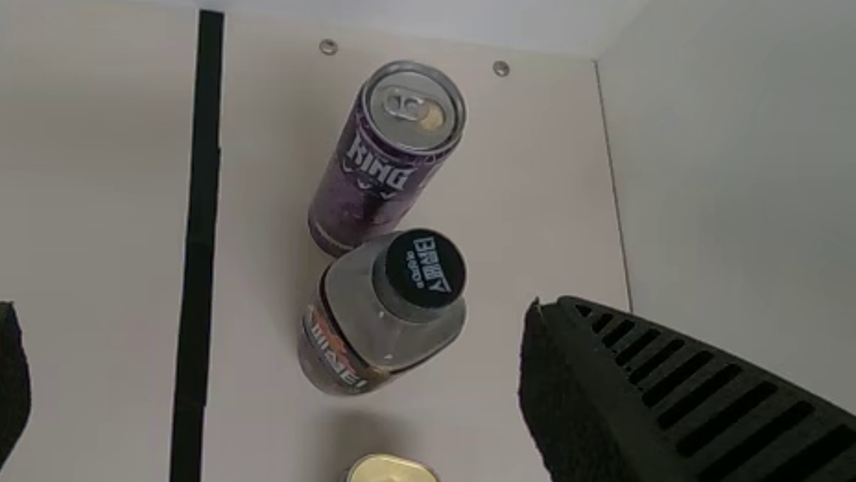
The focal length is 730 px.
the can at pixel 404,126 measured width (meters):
0.053
